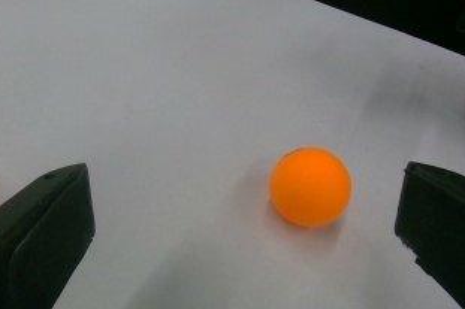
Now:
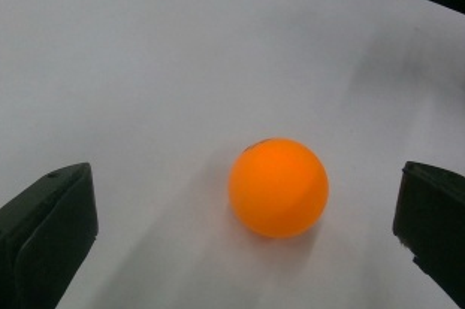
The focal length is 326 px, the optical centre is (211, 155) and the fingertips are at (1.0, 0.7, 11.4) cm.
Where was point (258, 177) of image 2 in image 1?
[296, 175]
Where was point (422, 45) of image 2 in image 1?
[425, 81]
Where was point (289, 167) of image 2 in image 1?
[320, 169]
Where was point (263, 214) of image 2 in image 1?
[300, 204]
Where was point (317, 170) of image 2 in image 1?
[342, 173]
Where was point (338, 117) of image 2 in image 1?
[354, 137]
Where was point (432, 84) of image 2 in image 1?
[435, 113]
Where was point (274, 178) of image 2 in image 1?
[309, 176]
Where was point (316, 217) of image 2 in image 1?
[341, 210]
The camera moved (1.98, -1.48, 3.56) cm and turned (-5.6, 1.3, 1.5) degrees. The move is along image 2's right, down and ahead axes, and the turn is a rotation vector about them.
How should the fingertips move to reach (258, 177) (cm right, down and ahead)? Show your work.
In image 1: (296, 175)
Lens distortion: small
With the camera's turn undone = (296, 175) rotated by (5.6, -1.3, -1.5) degrees = (288, 141)
Parallax in y = 141 - 177 = -36 px
Pixels from centre = 141 - 155 = -14 px
Depth = (focal length * move down - pixels from centre * move ahead) / parallax = (326 * (-1.48) - (-14) * 3.56) / (-36) = (-482.48 - (-49.84)) / (-36) = -432.64 / (-36) = 12.0 cm
Right of the camera = (x - centre x) * depth / focal length = (258 - 211) * 12.0 / 326 = 1.7 cm
Down from the camera = (y - centre y) * depth / focal length = (177 - 155) * 12.0 / 326 = 0.8 cm
From the fingertips = (right, down, depth) - fingertips = (1.7, 0.8, 12.0) - (1.0, 0.7, 11.4) = (0.7, 0.1, 0.6) cm
Is that point where the fingertips would close? maybe
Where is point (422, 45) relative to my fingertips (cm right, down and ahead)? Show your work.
In image 1: (425, 81)
Lens distortion: small
With the camera's turn undone = (425, 81) rotated by (5.6, -1.3, -1.5) degrees = (418, 42)
Parallax in x = 418 - 422 = -4 px, too small to triangulate
Depth ≈ 28.2 cm
Right of the camera ≈ 18.5 cm
Down from the camera ≈ -9.6 cm
From the fingertips = (right, down, depth) - fingertips = (18.5, -9.6, 28.2) - (1.0, 0.7, 11.4) = (17.5, -10.3, 16.8) cm
Is that point where the fingertips would close? no
